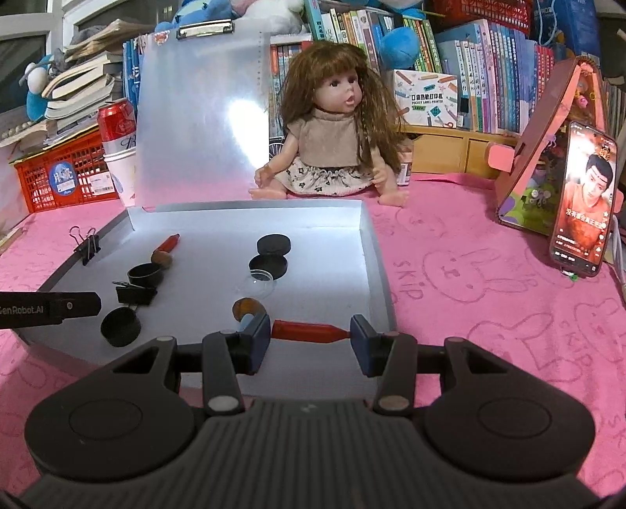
Prompt: distance from camera to the spot at (366,425)?
1. 132 mm
2. 80 mm
3. 49 mm
4. 218 mm
Response: 3

Prompt: State how much farther from the camera the spot at (301,270) is than the spot at (496,368).
1. 294 mm
2. 193 mm
Response: 2

Prompt: Checking: how far is the spot at (301,270) from the spot at (281,13)?
1. 118 mm
2. 60 mm
3. 465 mm
4. 234 mm
Response: 3

Prompt: What's the camera depth reading for the spot at (345,142)?
1. 386 mm
2. 724 mm
Response: 1

Prompt: Which sits further from the lens, the spot at (436,27) or the spot at (136,226)?
1. the spot at (136,226)
2. the spot at (436,27)
Response: 2

Prompt: Quick check: how far is the spot at (436,27) from the spot at (345,142)?
1. 249 mm
2. 956 mm
3. 611 mm
4. 390 mm
Response: 4

Prompt: Tell me the distance from the viewpoint to the spot at (281,13).
1. 736 mm
2. 397 mm
Response: 2

